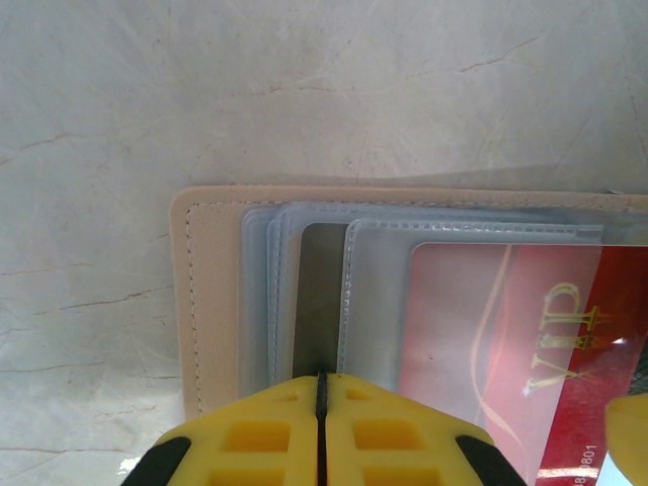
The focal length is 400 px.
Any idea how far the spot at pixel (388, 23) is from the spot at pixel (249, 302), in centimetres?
approx. 6 centimetres

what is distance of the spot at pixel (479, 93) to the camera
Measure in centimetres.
approx. 8 centimetres

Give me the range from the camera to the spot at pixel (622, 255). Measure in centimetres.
approx. 8 centimetres

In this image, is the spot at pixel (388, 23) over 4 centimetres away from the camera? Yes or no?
yes

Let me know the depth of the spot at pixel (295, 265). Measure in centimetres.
approx. 8 centimetres

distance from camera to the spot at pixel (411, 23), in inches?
approx. 3 inches

